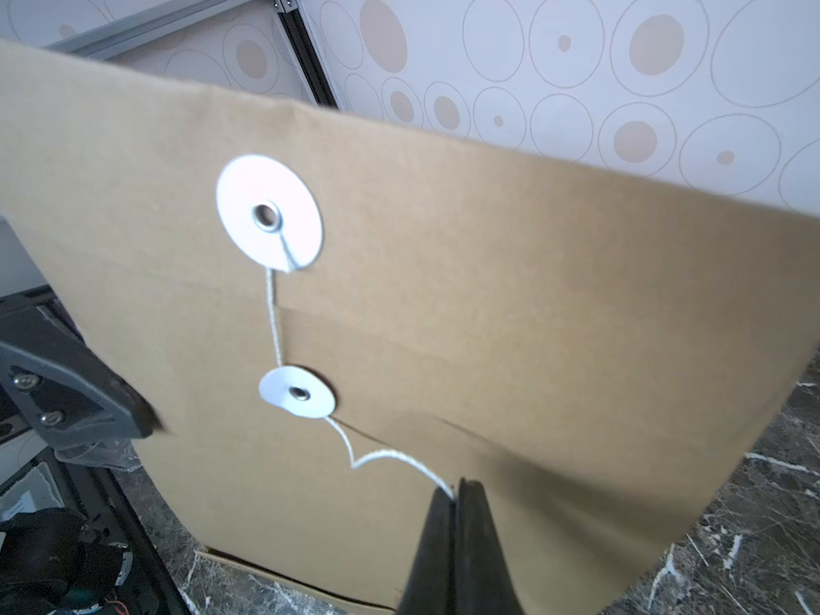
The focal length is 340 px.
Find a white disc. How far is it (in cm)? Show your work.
Pixel: (293, 389)
Opposite edges: (264, 376), (334, 408)
Size in pixels = sqrt((334 - 264)^2 + (408 - 376)^2) = 77 px
Real size: about 2.5 cm
Distance = focal length * real size / size in pixels = 340 * 2.5 / 77 = 11.0 cm
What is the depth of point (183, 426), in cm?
15.0
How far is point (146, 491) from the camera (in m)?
0.53
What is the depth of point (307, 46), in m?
0.71
